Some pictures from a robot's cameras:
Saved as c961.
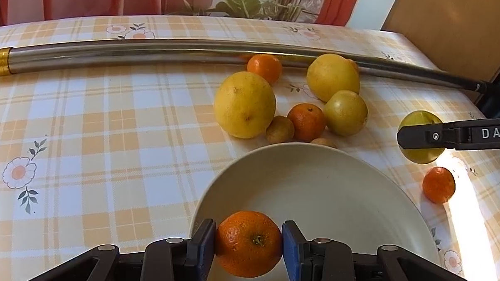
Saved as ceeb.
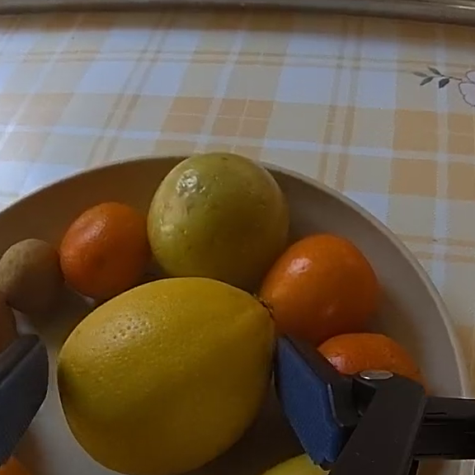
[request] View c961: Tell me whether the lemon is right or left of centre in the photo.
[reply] right
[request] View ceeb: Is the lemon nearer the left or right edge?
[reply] left
